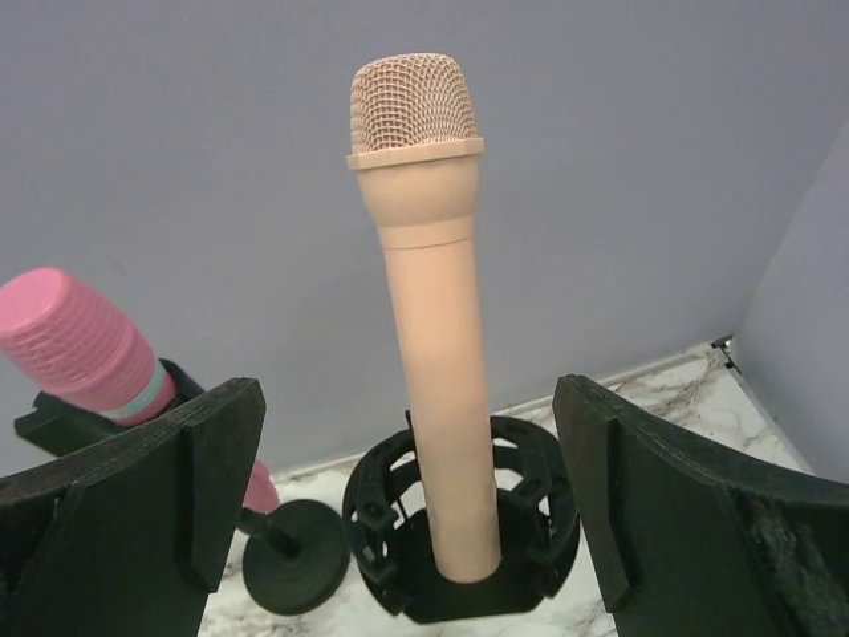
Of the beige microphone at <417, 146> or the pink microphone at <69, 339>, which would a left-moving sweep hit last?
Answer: the pink microphone
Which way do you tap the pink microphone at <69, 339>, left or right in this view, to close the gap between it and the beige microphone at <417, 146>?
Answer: right
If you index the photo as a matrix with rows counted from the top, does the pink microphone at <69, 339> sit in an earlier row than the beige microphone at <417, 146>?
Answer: no
